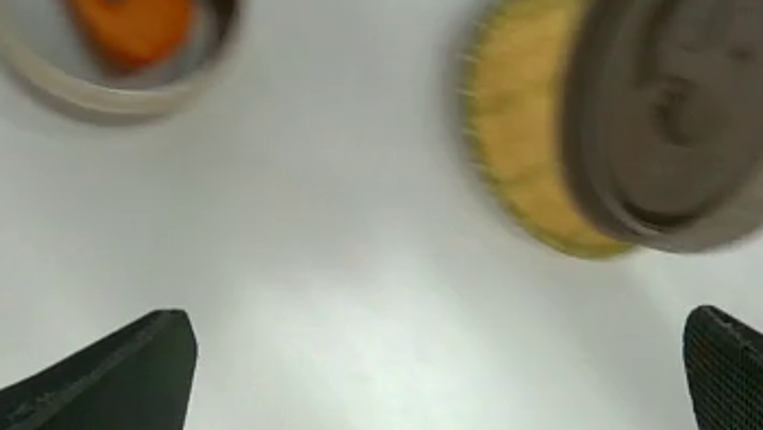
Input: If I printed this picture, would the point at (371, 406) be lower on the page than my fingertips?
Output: yes
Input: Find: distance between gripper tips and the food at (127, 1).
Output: 30.8 centimeters
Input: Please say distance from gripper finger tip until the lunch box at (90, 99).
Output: 27.4 centimeters
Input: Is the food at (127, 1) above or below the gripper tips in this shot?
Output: above
